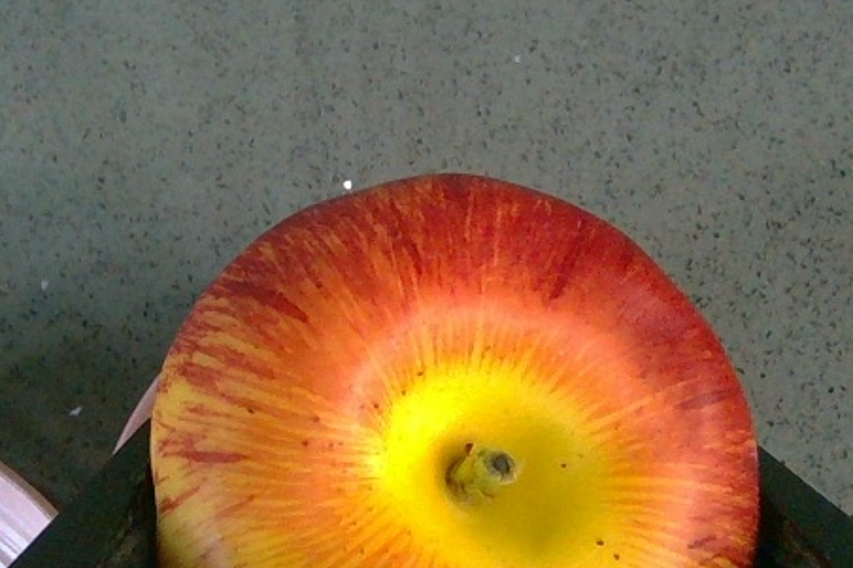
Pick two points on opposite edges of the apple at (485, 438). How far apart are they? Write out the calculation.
Physical span: about 6.3 cm
Opposite edges: (151, 438), (753, 438)
Apparent span = 753 - 151 = 602 px
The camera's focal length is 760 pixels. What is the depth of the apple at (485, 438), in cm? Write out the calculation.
Distance = focal length * physical span / apparent span = 760 * 6.3 / 602 = 8.0 cm
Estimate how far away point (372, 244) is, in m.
0.082
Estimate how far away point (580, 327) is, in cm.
7.9
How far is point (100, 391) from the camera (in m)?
0.224
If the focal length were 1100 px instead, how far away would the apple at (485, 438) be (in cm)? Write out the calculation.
Distance = focal length * physical span / apparent span = 1100 * 6.3 / 602 = 11.5 cm
